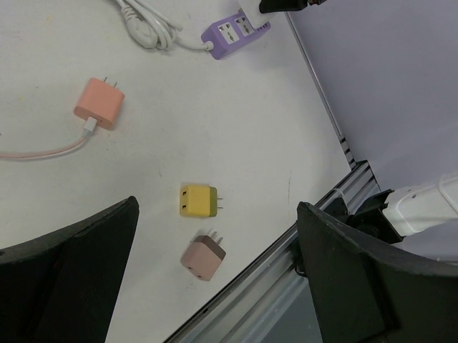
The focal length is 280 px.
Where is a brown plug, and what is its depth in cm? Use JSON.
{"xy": [204, 257], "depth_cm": 35.7}
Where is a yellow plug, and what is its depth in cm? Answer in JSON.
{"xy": [196, 200], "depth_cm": 36.9}
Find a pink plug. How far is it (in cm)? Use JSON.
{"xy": [99, 103], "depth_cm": 31.6}
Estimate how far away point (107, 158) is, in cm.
33.4
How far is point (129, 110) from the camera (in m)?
0.363
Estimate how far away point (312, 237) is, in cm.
12.2
